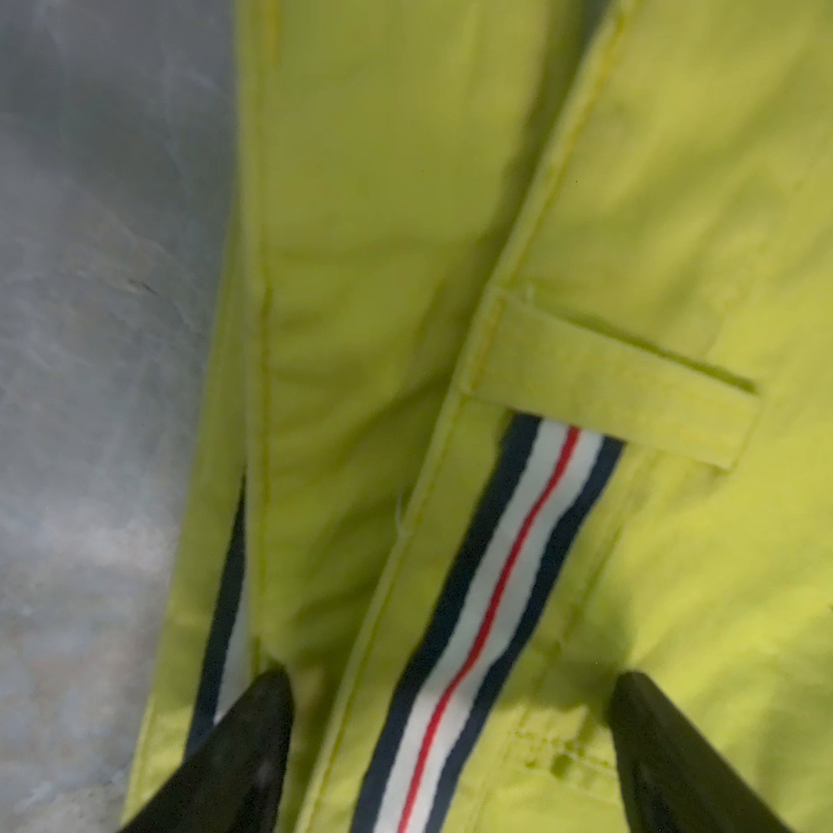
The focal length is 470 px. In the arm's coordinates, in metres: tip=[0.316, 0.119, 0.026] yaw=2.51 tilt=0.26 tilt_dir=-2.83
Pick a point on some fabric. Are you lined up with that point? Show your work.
Fabric: at (745, 238)
Going straight down, the gripper lands at: (449, 686)
Offset right in the picture ≈ 0.048 m
Offset up in the picture ≈ 0.081 m
Picture right, in the arm's axes = (cos(yaw), sin(yaw)) = (cos(2.51), sin(2.51)) = (-0.807, 0.590)
Picture up, in the arm's axes = (-sin(yaw), cos(yaw)) = (-0.590, -0.807)
Move = offset right · picture right + offset up · picture up = 0.048 · (-0.807, 0.590) + 0.081 · (-0.590, -0.807) = (-0.087, -0.037) m
Goal = tip + move = (0.316, 0.119) + (-0.087, -0.037) = (0.229, 0.082) m
Length of the move = √((-0.087)² + (-0.037)²) = 0.095 m
Lined up (within 0.02 m)? 0.095 ≥ 0.02, so no
